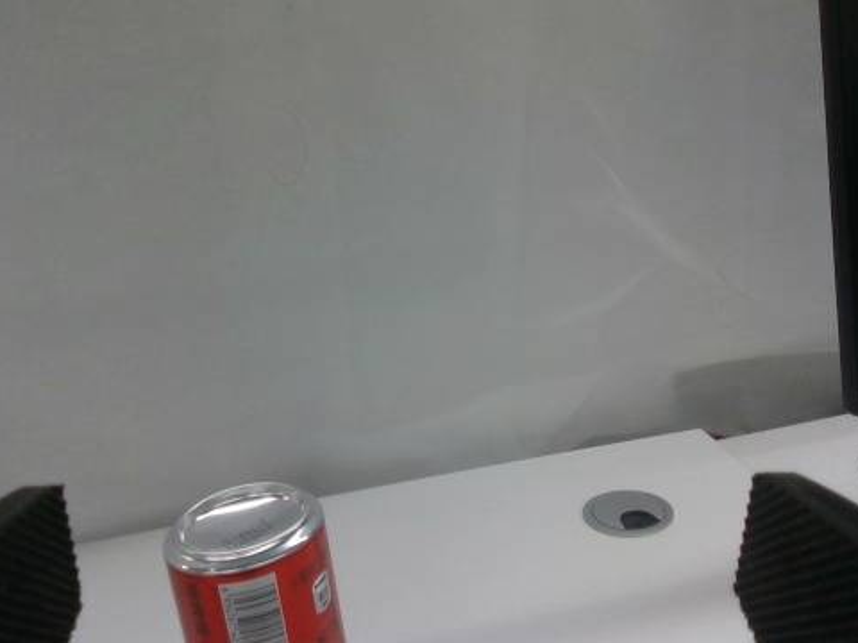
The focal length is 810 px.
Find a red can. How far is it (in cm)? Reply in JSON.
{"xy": [260, 570], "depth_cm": 26.4}
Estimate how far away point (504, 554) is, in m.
0.505
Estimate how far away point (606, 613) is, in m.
0.438
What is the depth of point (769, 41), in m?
0.629
